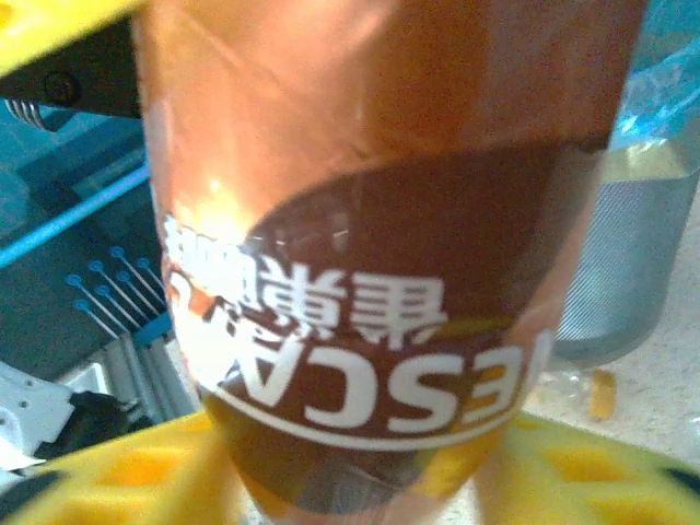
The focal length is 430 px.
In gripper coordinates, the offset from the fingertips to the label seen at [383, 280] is 0 cm right, 5 cm up and 2 cm back.
